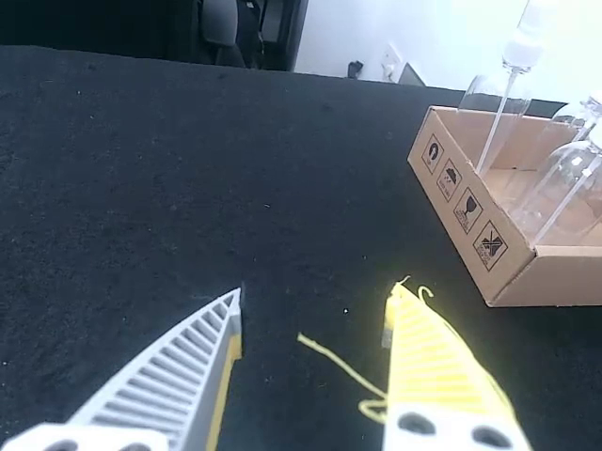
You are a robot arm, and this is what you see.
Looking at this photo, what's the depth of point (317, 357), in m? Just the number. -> 0.220
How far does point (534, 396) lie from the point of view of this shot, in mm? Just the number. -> 225
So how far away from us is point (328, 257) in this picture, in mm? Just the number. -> 268
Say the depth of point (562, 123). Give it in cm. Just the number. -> 29.7
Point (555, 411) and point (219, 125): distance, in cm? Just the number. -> 29.1
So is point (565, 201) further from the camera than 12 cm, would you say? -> Yes.
